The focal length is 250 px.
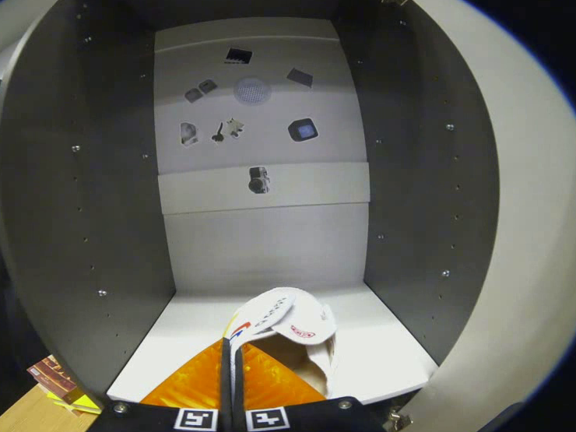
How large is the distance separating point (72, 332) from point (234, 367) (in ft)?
0.51

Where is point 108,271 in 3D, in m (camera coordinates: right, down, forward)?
(-0.180, 0.063, 0.207)

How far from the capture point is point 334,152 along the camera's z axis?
0.39 meters

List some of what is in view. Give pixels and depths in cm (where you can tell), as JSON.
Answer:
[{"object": "white shoe", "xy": [300, 326]}, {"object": "wooden floor", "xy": [36, 426]}, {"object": "grey shoe cabinet", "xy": [79, 202], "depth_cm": 17.0}]

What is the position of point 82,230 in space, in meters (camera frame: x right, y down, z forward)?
(-0.180, 0.011, 0.172)

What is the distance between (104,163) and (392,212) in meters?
0.36

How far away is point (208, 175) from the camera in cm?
37.5

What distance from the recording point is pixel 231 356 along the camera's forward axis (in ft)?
0.36

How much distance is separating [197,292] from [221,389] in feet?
1.16

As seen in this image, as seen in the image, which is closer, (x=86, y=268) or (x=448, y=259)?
(x=86, y=268)

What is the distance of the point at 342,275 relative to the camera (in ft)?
1.41

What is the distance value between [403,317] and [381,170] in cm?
23.5

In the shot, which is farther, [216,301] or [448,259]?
[216,301]

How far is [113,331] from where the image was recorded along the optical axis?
0.19m

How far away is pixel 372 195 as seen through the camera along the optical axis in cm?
39.6

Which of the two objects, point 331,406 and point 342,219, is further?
point 342,219

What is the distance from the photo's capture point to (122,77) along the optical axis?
0.23 meters

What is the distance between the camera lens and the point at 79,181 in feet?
0.56
